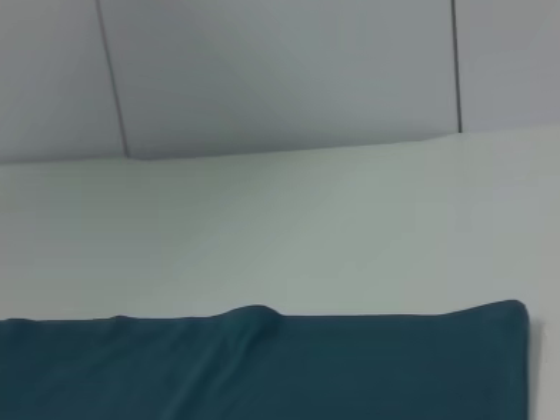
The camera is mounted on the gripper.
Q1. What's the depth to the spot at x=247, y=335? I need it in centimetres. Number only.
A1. 55.3

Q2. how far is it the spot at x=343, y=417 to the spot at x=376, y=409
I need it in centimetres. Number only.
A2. 1.8

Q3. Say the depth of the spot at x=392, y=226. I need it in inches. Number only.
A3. 28.2

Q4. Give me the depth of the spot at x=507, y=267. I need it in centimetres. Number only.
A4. 60.8

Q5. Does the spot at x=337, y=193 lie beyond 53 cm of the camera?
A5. Yes

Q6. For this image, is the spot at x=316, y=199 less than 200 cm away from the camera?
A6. Yes

